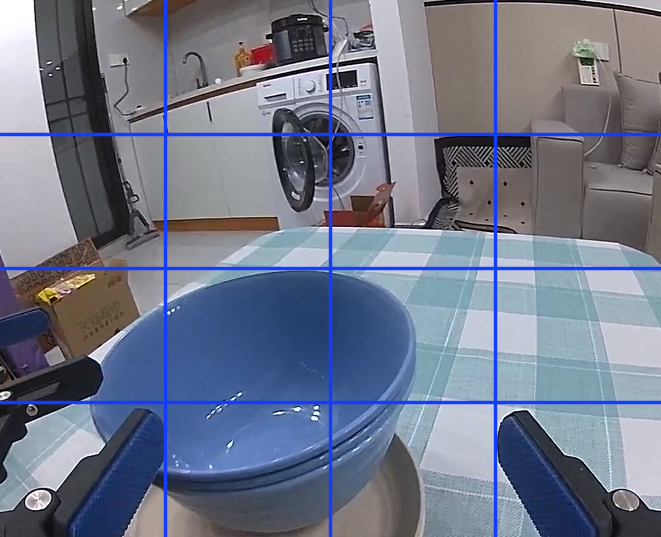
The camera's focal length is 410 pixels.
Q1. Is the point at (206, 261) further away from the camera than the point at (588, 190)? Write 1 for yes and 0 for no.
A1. 1

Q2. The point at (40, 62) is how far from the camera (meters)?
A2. 1.80 m

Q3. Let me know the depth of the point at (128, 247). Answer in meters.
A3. 2.53 m

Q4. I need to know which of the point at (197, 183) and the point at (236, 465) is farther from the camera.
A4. The point at (197, 183)

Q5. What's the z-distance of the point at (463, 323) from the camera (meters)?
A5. 0.40 m

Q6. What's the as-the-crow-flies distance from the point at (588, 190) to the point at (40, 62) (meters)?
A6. 2.97 m

